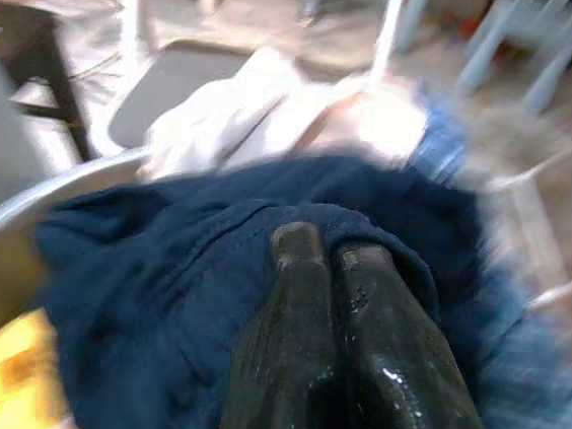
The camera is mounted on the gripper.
**Question:** Can you measure the spot at (73,257) to the spot at (325,129)? (Unit: inches)
**Answer:** 5.8 inches.

**Question:** Give me the range from the camera to the spot at (123,318). (Unit: inches)
**Answer:** 6.4 inches.

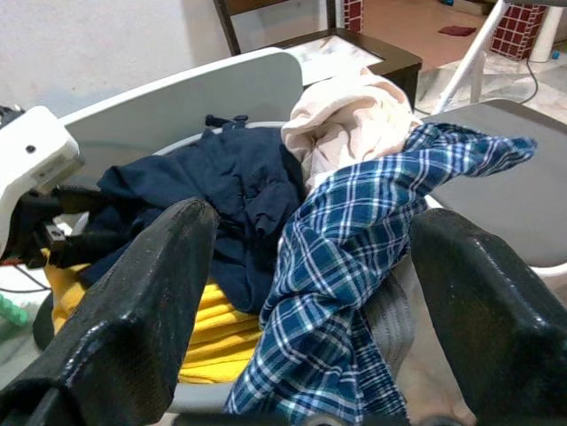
**Question:** Can you measure the spot at (183,298) to the spot at (101,303)? (Unit: inches)
**Answer:** 0.8 inches.

**Question:** Give me the range from the camera to the spot at (104,112). (Unit: inches)
**Answer:** 16.6 inches.

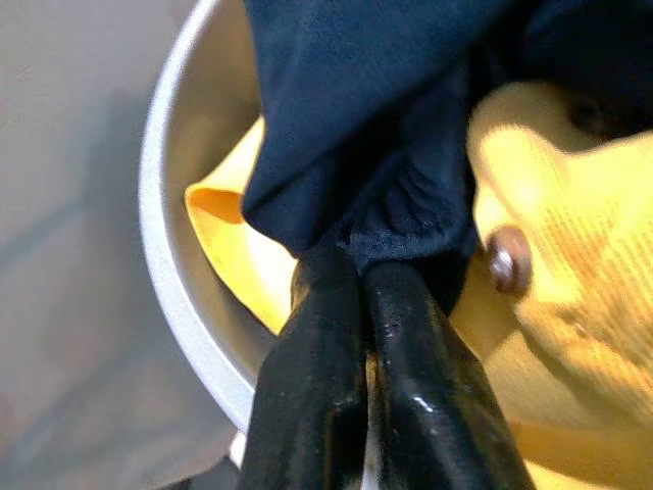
**Question:** Can you measure the spot at (405,129) to the spot at (321,139)? (Unit: inches)
**Answer:** 0.8 inches.

**Question:** Give me the range from the camera to the spot at (18,41). (Unit: inches)
**Answer:** 7.1 inches.

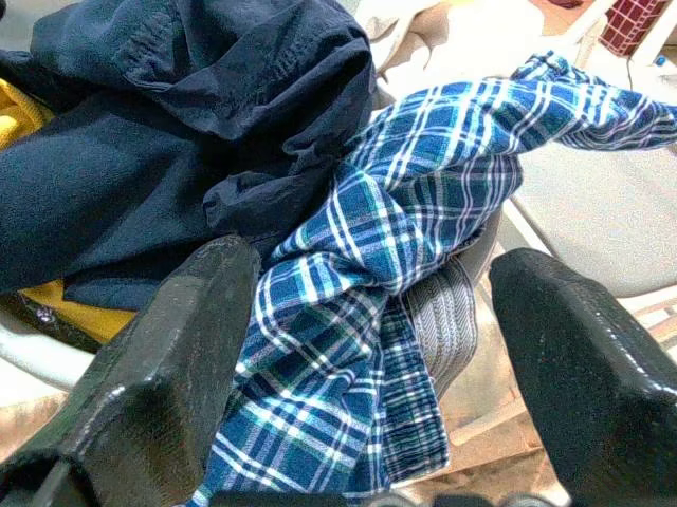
**Question:** Can you measure the spot at (377,281) to the spot at (43,300)? (Unit: inches)
**Answer:** 5.6 inches.

**Question:** Give me the range from the camera to the spot at (562,420). (Unit: inches)
**Answer:** 2.8 inches.

